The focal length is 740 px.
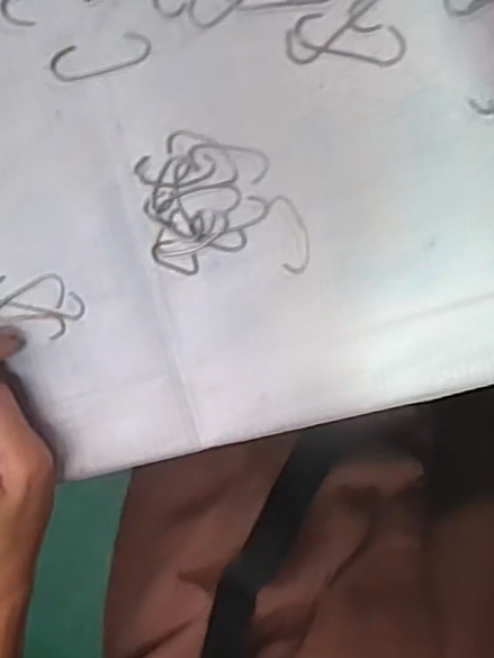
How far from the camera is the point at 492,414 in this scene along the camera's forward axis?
51.4cm

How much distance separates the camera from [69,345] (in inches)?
12.68

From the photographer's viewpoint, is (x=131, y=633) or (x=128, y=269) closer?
(x=128, y=269)

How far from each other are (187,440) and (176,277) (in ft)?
0.24

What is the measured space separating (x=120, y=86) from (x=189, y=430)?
0.15 m

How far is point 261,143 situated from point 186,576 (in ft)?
0.70

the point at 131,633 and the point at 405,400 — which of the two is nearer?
the point at 405,400

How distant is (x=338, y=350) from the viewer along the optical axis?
31.5cm

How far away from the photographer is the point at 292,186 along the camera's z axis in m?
0.31

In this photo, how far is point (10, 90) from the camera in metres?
0.30

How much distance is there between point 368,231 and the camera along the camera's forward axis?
0.31 m

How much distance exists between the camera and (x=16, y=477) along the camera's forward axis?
11.87 inches

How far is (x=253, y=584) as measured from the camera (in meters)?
0.37

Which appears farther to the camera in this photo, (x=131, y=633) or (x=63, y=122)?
(x=131, y=633)

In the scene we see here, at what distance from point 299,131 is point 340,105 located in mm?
19

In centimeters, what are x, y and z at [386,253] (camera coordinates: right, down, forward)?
(5.8, -3.2, 31.0)

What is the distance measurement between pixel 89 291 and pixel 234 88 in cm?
10.4

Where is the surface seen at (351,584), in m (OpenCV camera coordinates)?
(0.053, 0.129, 0.377)

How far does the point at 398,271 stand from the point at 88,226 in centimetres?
13.2

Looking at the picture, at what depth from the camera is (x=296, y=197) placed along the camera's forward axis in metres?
0.31

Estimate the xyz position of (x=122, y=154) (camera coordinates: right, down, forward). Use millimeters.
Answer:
(-52, -72, 307)
